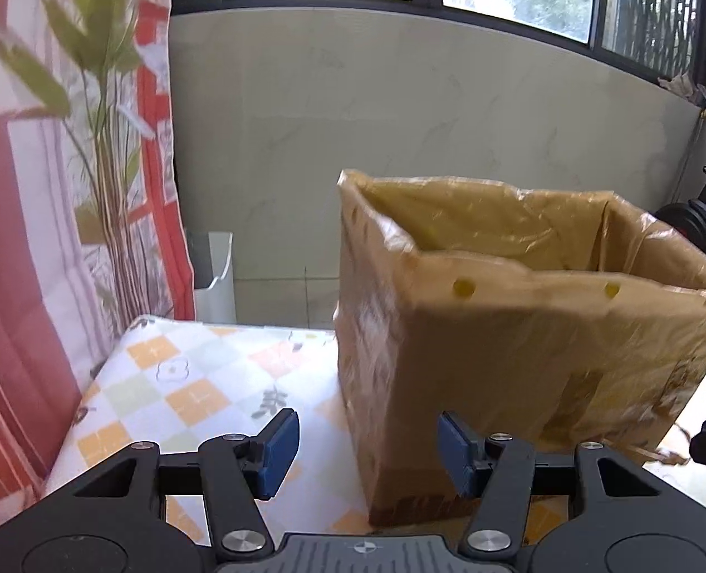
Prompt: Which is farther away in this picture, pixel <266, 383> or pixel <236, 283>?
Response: Pixel <236, 283>

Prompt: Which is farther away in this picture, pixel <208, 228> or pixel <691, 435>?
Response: Pixel <208, 228>

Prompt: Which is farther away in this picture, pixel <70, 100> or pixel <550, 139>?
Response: Pixel <550, 139>

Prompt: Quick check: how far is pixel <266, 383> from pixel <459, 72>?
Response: 1.24 m

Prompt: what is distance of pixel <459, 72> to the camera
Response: 1.24 m

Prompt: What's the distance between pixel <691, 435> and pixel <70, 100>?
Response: 0.83 m

